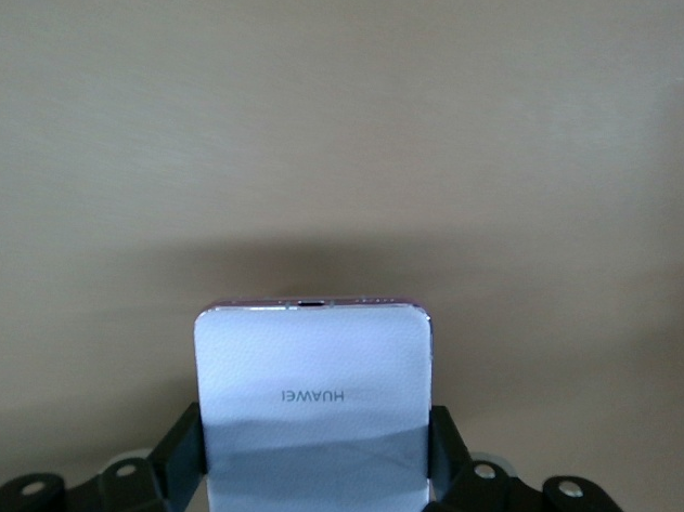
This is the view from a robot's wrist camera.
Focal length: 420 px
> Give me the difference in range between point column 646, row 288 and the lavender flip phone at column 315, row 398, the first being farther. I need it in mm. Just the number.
134
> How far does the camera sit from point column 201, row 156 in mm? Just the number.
193
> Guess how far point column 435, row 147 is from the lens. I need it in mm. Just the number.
218
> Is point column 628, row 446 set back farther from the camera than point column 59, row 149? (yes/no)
yes
